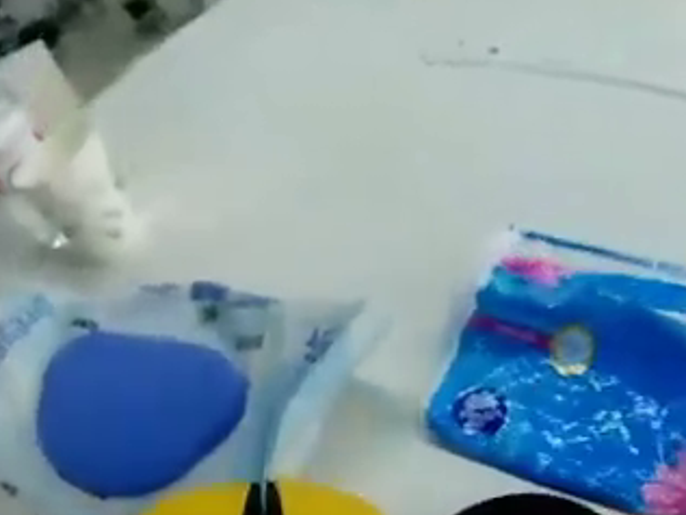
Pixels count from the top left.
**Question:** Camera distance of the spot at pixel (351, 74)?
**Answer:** about 37.0cm

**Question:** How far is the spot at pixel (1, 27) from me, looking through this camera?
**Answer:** about 295.9cm

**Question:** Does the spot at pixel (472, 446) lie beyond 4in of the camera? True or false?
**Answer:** true

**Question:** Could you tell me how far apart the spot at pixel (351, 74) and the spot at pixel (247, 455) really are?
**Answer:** about 32.2cm

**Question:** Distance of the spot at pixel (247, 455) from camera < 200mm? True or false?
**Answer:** true

